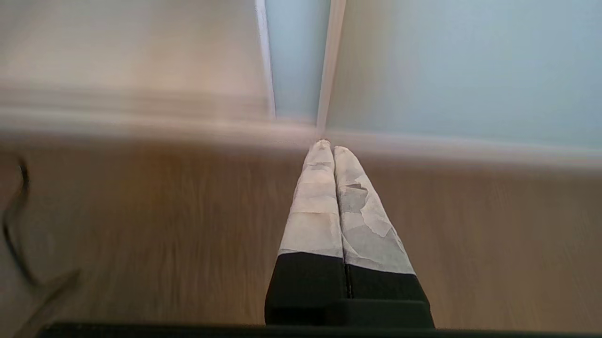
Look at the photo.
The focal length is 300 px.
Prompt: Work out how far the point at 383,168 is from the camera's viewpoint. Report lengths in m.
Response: ~0.833 m.

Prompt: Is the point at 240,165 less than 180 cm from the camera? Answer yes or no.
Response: Yes.

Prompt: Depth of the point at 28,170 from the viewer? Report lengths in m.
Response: ~0.770 m.

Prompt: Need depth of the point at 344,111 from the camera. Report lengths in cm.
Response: ~65.1 cm.

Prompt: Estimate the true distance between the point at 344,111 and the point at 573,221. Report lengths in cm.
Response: ~73.1 cm.

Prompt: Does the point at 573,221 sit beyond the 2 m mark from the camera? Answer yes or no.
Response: No.

